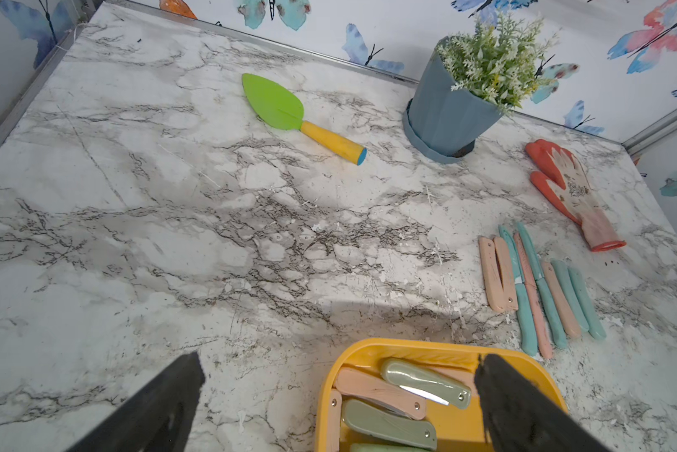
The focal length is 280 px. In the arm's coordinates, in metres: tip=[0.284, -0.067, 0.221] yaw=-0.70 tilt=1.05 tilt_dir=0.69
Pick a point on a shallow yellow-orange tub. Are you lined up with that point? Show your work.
Shallow yellow-orange tub: at (460, 424)
Going straight down, the gripper lands at: (270, 383)
Gap right in the image ~ 0.199 m
Gap up in the image ~ -0.035 m
Image right, in the arm's axes = (cos(yaw), sin(yaw)) = (cos(-0.70), sin(-0.70)) = (0.765, -0.644)
Image up, in the arm's axes = (-sin(yaw), cos(yaw)) = (0.644, 0.765)
Move = gap right * image right + gap up * image up = 0.199 * (0.765, -0.644) + (-0.035) * (0.644, 0.765) = (0.130, -0.155) m
Goal = tip + move = (0.284, -0.067) + (0.130, -0.155) = (0.414, -0.222) m
Distance to move = sqrt(0.130**2 + (-0.155)**2) = 0.202 m
Lined up (within 0.02 m)? 0.202 >= 0.02, so no
